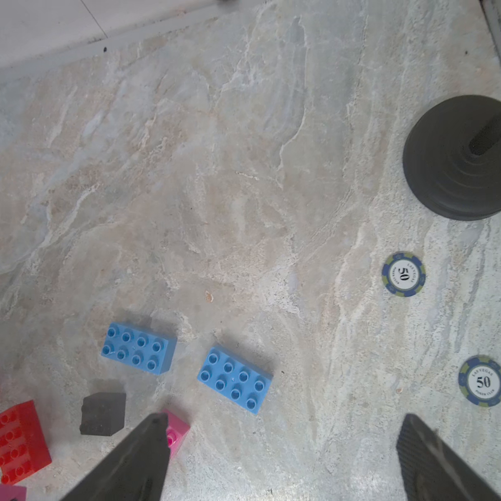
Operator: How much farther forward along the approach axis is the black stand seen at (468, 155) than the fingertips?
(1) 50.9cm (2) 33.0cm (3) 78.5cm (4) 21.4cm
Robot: 4
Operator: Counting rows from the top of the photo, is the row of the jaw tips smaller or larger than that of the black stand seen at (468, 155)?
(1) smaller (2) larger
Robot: 2
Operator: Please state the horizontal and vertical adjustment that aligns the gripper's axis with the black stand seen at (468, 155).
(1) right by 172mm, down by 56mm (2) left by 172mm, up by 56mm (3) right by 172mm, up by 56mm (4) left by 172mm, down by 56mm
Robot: 3
